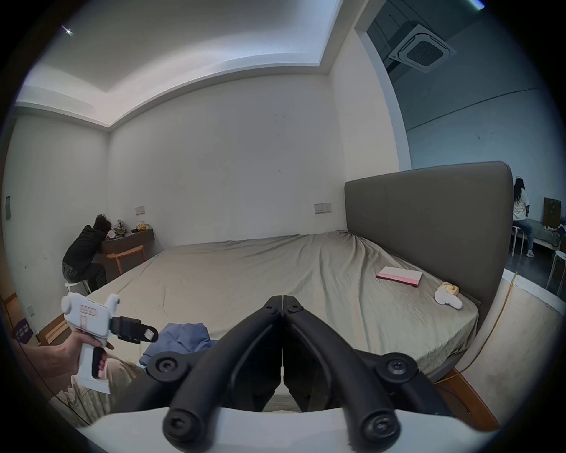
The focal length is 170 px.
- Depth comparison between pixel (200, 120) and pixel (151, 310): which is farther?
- Pixel (200, 120).
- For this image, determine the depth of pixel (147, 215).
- Roughly 1.61 m.
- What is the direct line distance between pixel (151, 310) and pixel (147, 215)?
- Roughly 1.59 m.
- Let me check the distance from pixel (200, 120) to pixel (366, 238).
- Roughly 2.06 m.
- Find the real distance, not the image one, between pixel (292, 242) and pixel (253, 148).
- Roughly 1.01 m.
